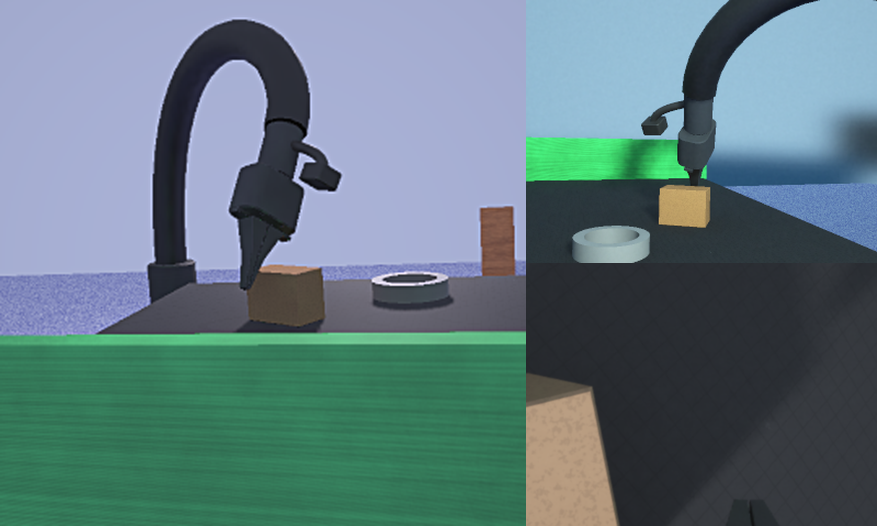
1. What is the depth value of the surface at (814, 427)?
The camera is 225 mm from the surface at (814, 427).
2. Estimate the camera's range to the surface at (547, 365).
That's 165 mm.
3. I want to know how far the surface at (844, 458) is from the camera.
Its depth is about 236 mm.
4. Between the surface at (683, 484) and the surface at (808, 437), how much farther out is the latter?
30 mm, approximately.
